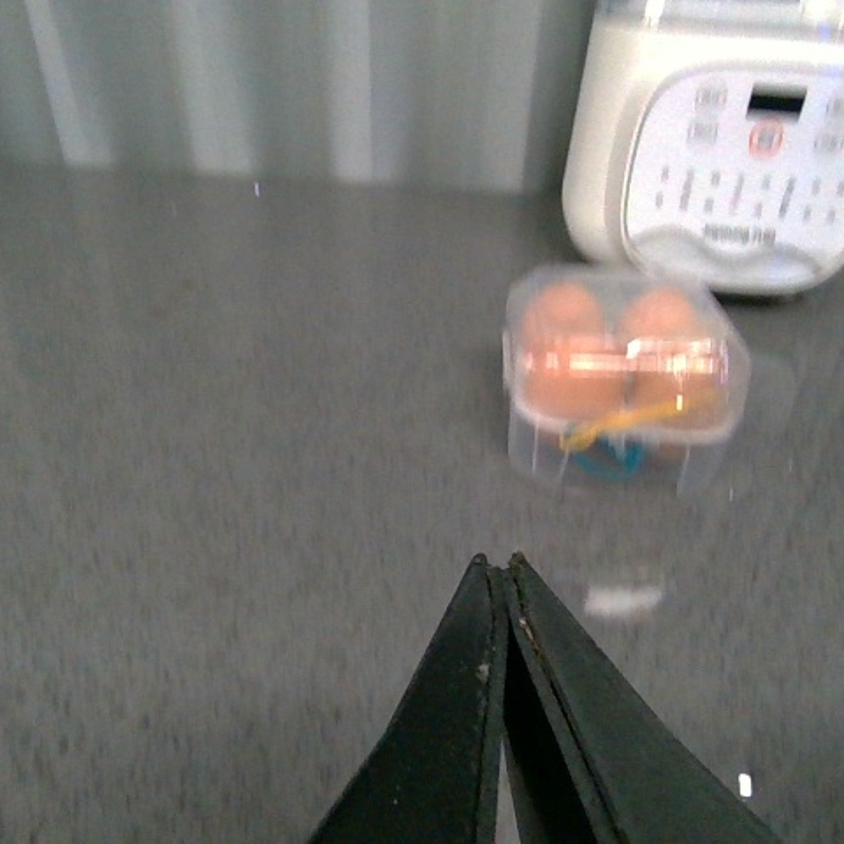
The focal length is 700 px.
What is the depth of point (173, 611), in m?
0.239
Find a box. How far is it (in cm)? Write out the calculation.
Location: (625, 377)
Edge pixels: (504, 369), (750, 386)
Apparent size = √((750 - 504)² + (386 - 369)²) = 247 px
Actual size ≈ 10.4 cm
Distance = focal length × actual size / apparent size = 700 × 10.4 / 247 = 29.5 cm
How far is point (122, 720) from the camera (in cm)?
20.5
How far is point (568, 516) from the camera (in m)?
0.290
